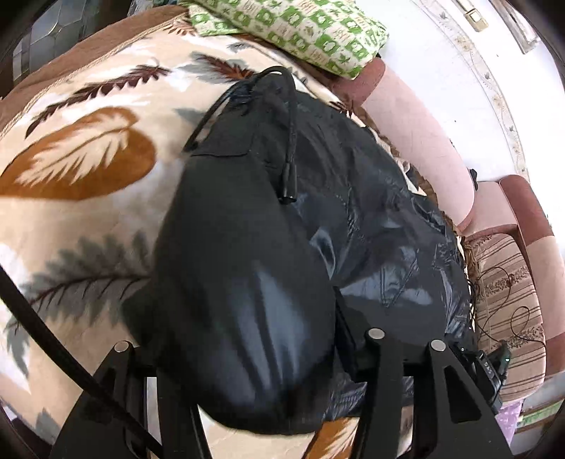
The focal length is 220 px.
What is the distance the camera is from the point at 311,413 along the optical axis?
72 millimetres

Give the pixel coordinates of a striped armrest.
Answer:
(509,317)

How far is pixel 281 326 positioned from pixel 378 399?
0.048m

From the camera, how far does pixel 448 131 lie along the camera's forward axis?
0.660 metres

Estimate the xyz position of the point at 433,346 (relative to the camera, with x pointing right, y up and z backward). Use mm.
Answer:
(60, -44, -62)

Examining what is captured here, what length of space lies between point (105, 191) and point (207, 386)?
0.530 feet

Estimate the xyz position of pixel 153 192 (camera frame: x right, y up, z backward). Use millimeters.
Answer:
(-109, 37, -160)

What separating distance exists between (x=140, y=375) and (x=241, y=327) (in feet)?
0.155

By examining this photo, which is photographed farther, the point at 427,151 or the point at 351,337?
the point at 427,151

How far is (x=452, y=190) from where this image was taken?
1.914 ft

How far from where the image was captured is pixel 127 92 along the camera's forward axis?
6.88 inches

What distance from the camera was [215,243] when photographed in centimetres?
9.2

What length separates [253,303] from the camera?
0.266 feet

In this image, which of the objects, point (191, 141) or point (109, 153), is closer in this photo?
point (109, 153)

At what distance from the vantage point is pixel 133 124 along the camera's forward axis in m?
0.149

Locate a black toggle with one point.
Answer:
[288,192]

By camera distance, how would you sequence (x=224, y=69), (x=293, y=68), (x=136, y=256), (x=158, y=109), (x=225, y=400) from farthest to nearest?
1. (x=293, y=68)
2. (x=224, y=69)
3. (x=158, y=109)
4. (x=136, y=256)
5. (x=225, y=400)

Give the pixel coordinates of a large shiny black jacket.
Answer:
(353, 197)

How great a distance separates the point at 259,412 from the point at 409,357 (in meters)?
0.063

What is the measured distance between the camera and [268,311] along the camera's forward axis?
0.082 metres
